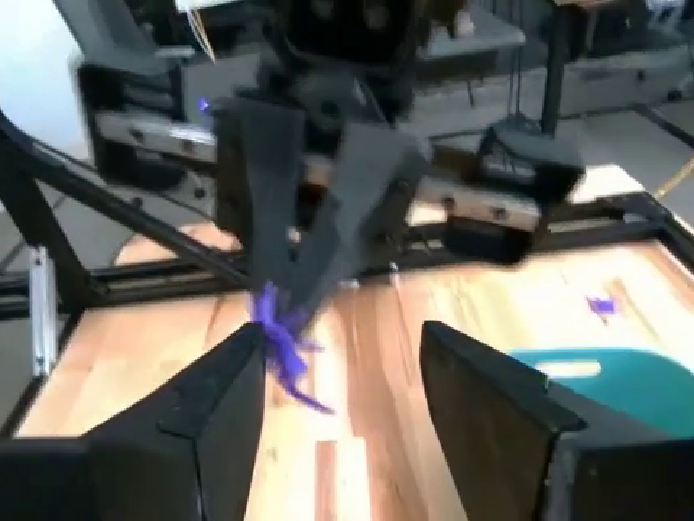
Q: What's the forward offset of the green bin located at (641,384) from the fingertips along the tool axis in cm? Format: JSON
A: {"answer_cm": 18.9}
Q: Horizontal alignment with the green bin requires moving which way, left or right? Format: JSON
A: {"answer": "right"}
Q: wrist cam says up or down from the tool axis for the green bin? Format: JSON
A: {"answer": "down"}
